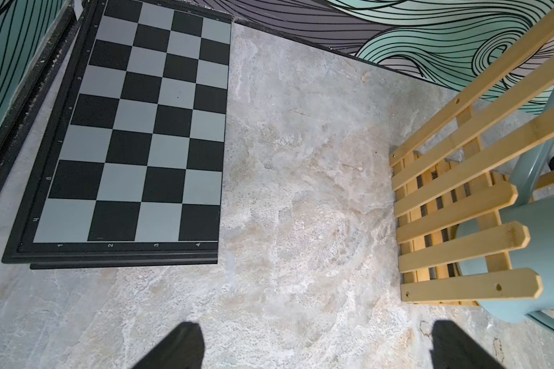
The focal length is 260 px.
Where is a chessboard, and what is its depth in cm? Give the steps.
Location: (129, 122)
Edges: (108, 266), (178, 1)
Size in pixels = √((178 − 108)² + (266 − 1)²) = 274 px
Physical size ≈ 31.5 cm
Depth = focal length × physical size ÷ size in pixels = 260 × 31.5 ÷ 274 = 29.9 cm
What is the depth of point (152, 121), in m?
0.281
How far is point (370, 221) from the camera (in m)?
0.368
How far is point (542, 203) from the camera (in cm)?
29.9
